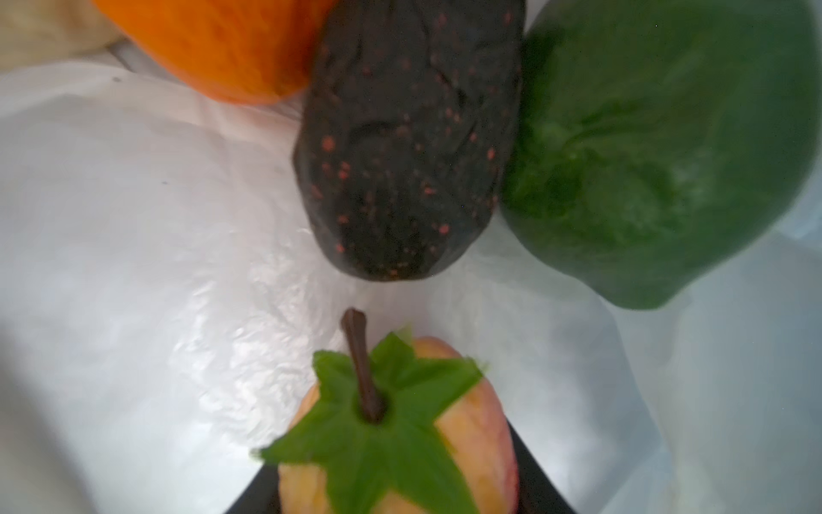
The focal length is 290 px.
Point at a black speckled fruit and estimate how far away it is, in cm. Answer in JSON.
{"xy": [409, 131], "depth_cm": 5.4}
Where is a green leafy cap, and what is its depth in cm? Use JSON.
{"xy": [329, 431], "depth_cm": 6.3}
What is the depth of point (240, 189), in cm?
10.2
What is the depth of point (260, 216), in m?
0.10
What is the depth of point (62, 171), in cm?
9.7
